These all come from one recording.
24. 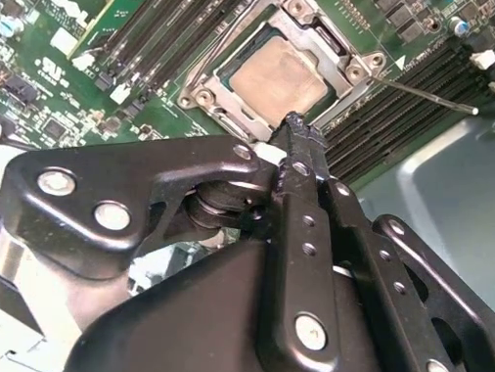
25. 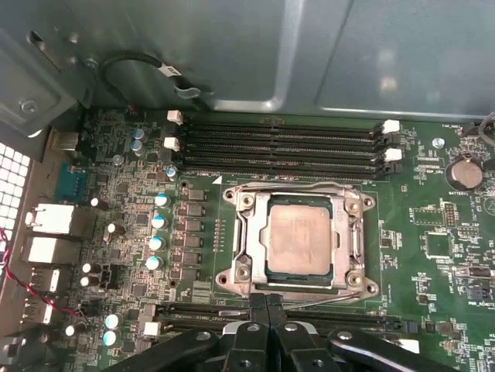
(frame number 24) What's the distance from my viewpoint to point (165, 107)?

22.8 cm

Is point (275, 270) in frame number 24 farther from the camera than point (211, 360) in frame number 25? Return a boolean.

false

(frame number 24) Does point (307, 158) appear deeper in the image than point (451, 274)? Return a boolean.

true

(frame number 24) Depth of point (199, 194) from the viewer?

10.9 cm

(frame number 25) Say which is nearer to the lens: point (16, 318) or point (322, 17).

point (322, 17)

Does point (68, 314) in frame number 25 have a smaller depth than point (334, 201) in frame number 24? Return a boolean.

false

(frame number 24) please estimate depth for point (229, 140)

11.6 cm

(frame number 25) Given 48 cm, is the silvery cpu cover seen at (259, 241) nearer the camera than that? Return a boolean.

true

